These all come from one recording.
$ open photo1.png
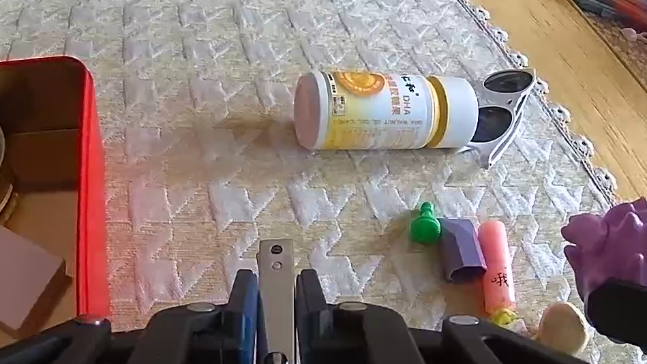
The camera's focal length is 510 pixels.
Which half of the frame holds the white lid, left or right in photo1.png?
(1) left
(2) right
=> 2
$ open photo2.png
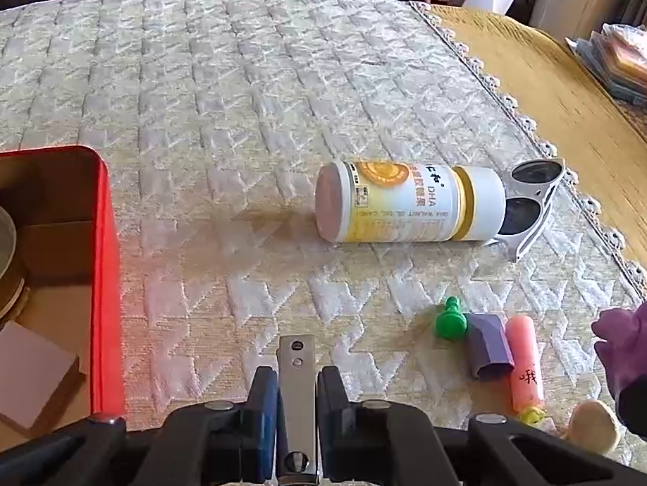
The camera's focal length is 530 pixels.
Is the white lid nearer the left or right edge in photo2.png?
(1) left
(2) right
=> 2
